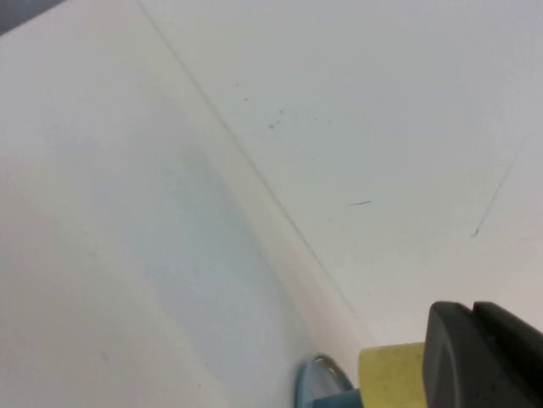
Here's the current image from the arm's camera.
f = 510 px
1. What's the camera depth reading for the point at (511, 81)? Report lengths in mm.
435
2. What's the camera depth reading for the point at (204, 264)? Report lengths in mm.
365
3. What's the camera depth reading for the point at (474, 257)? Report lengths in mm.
502
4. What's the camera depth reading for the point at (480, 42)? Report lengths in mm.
427
